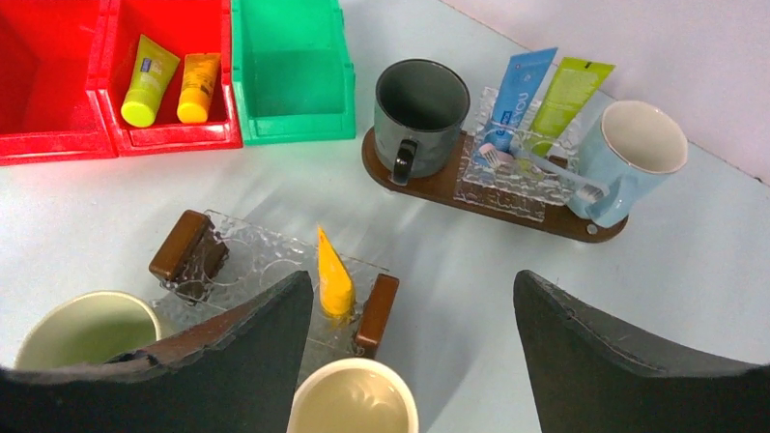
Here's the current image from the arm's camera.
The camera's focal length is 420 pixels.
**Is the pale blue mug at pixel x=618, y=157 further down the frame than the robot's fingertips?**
no

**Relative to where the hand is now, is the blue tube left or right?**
right

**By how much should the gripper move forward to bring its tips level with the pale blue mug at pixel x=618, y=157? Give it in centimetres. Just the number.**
18.9

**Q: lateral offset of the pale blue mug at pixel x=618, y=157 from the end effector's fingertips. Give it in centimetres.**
17.6 to the right

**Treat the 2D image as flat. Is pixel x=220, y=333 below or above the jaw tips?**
below

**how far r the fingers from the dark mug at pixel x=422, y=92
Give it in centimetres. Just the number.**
32.3

